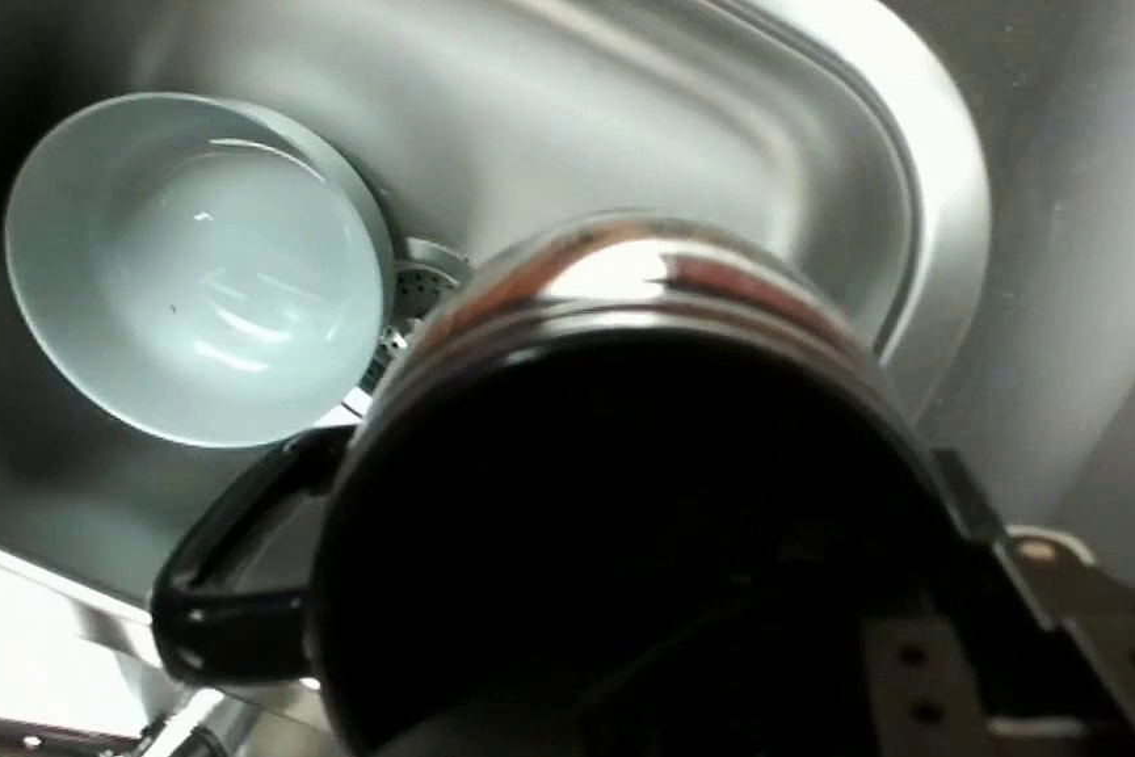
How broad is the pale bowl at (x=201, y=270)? 19.6 centimeters
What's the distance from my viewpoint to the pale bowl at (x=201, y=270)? 52.7 centimeters
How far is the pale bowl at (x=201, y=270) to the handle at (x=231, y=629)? 44.8 centimeters
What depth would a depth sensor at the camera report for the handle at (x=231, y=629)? 14.4 centimeters
